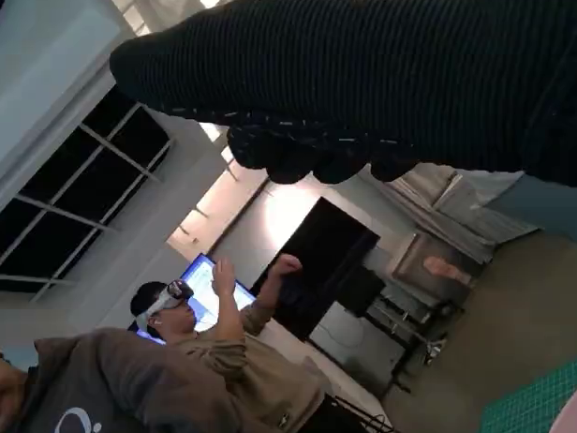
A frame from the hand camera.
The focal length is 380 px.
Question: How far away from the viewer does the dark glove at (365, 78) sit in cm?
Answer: 6.8 cm

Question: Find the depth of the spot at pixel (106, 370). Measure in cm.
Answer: 58.5 cm

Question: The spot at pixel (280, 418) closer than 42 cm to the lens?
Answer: No

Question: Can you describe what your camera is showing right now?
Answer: A tilted view of a room shows a black ribbed glove-like shape across the top, a person in a headset with raised hands, another person in a dark top in front, and screens in the background.

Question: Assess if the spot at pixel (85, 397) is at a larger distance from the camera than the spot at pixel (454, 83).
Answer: Yes

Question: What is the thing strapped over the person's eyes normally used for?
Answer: It is normally used for viewing virtual or mixed reality scenes.

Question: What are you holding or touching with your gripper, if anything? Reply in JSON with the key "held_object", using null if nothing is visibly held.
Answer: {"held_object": null}

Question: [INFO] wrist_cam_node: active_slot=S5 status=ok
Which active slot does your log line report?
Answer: The log line reports the active slot as S5.

